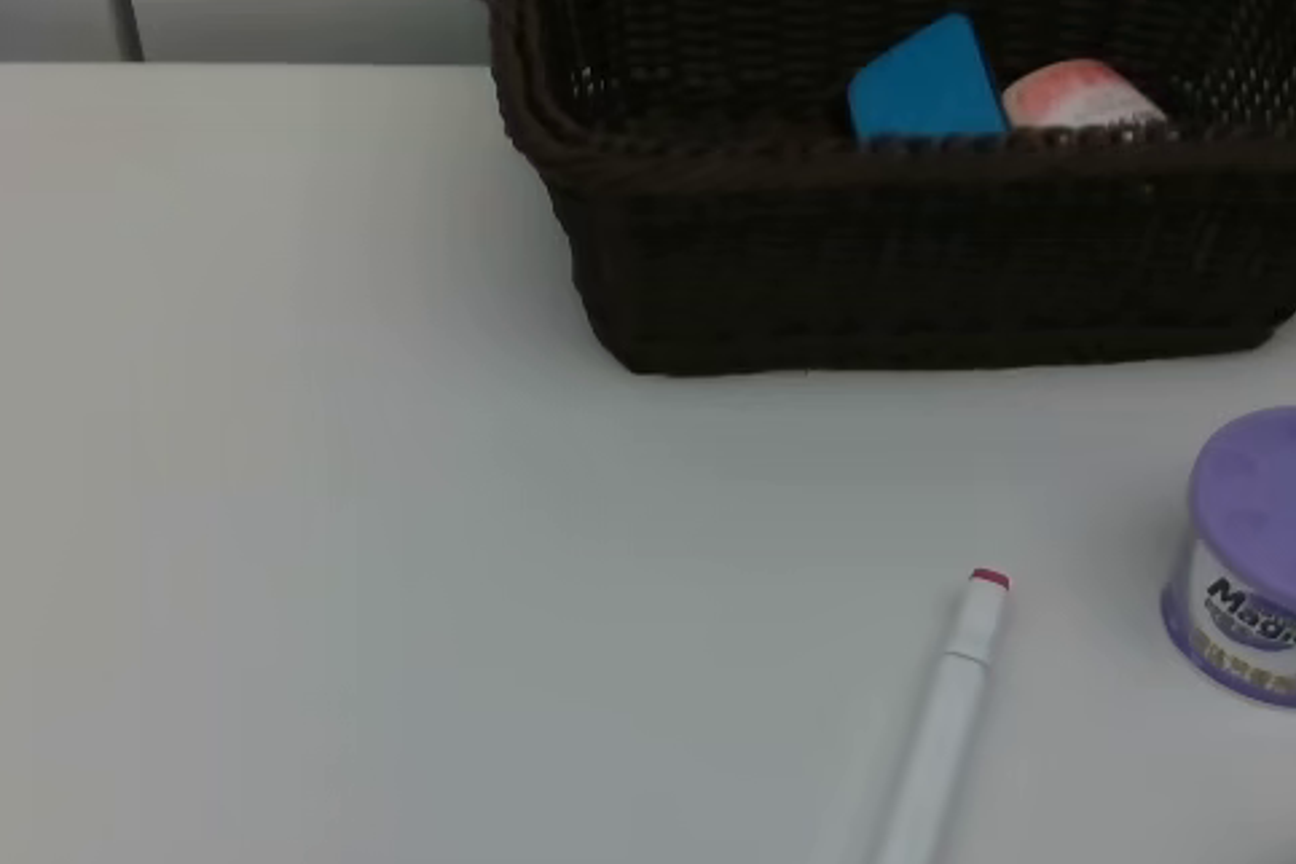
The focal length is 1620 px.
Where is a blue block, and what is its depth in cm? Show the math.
Location: (927, 87)
Opposite edges: (853, 114), (985, 70)
Span in pixels = √((985 − 853)² + (114 − 70)²) = 139 px
True span ≈ 5.1 cm
Distance from the camera = focal length × true span ÷ span in pixels = 1620 × 5.1 ÷ 139 = 59.4 cm
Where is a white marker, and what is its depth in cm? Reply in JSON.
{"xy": [956, 690], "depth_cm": 47.3}
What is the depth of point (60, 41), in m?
0.749
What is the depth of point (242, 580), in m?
0.512
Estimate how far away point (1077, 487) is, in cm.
54.7
